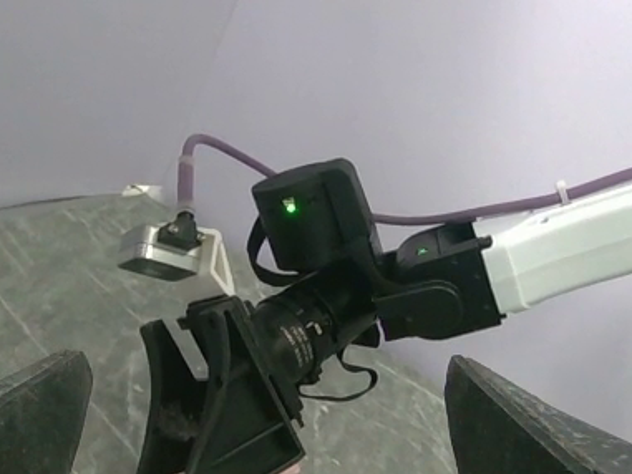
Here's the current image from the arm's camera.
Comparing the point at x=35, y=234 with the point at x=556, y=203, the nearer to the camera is the point at x=556, y=203.
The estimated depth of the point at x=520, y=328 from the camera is 81.9 cm.
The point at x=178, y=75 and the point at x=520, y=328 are 54.5 cm apart.
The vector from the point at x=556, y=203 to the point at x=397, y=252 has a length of 10.8 cm.
